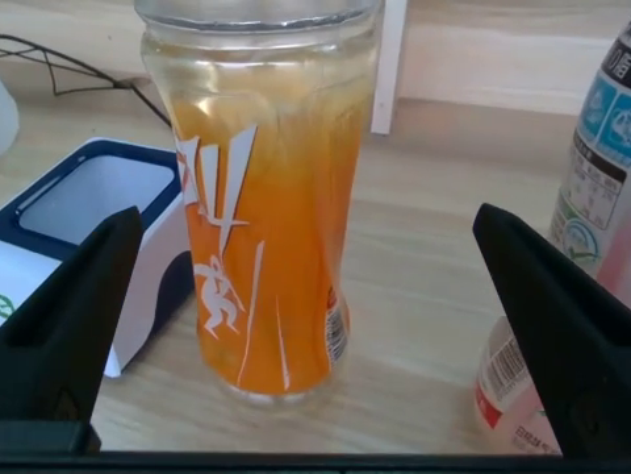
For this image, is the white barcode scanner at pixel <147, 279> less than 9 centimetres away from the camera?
No.
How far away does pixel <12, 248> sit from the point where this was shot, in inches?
7.5 inches.
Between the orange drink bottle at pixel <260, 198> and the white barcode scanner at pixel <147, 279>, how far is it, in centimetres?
10.2 centimetres.
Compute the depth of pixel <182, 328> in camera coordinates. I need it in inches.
9.1 inches.
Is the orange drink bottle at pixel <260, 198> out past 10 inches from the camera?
No.
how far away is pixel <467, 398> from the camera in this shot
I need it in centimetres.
21.4 centimetres.
